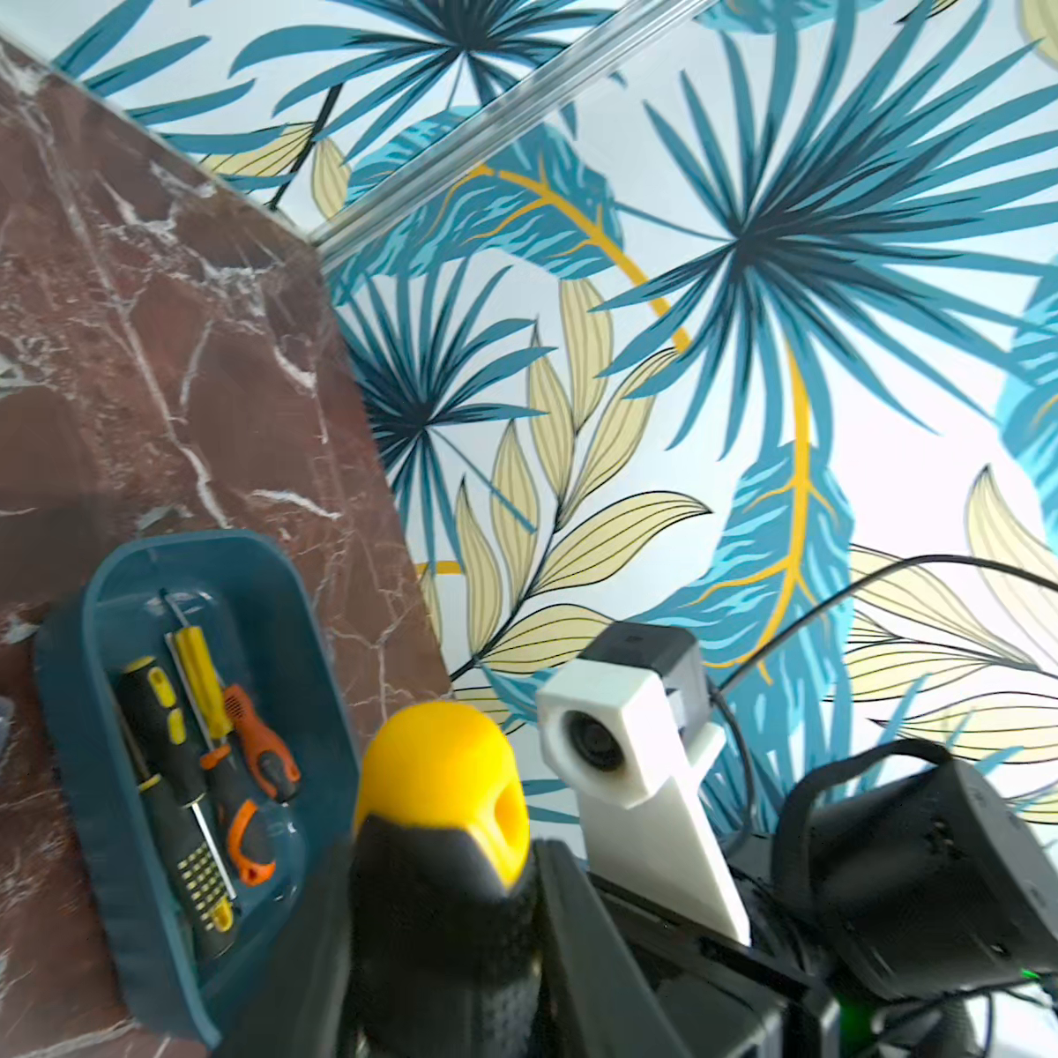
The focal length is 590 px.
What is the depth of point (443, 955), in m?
0.067
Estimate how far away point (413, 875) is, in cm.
6.9
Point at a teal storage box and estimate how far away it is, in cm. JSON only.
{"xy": [230, 578], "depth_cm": 41.0}
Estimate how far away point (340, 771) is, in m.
0.409
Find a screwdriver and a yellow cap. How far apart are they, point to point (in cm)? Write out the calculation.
Screwdriver: at (148, 699), depth ≈ 32.8 cm
Yellow cap: at (442, 780), depth ≈ 7.1 cm
Difference in the image plane ≈ 17.4 cm
Depth difference = 32.8 − 7.1 = 25.7 cm
Straight-line distance = √(difference in the image plane² + depth difference²) = √(17.4² + 25.7²) = 31.0 cm
